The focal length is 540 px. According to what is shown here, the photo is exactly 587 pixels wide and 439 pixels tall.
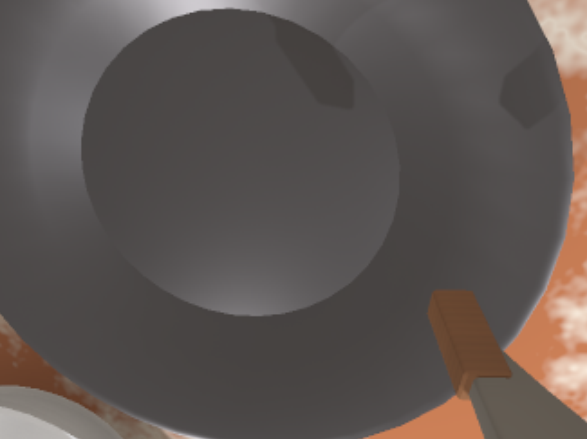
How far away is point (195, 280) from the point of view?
166 millimetres

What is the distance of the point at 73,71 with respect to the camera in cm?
13.9

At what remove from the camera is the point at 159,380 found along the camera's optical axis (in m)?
0.17

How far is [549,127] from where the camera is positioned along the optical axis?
0.12 metres

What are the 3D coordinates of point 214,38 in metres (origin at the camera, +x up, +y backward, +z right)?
(0.046, -0.133, -0.020)

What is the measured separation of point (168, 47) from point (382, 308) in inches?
3.61

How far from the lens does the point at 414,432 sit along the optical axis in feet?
0.60

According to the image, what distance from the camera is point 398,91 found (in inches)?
5.14

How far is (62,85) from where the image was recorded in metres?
0.14

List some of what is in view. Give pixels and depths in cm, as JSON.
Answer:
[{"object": "plate", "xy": [246, 134], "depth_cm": 14.3}]

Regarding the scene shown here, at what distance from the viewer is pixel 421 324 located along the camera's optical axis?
149 mm

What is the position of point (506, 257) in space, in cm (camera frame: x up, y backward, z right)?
(-0.9, -13.3, 5.1)
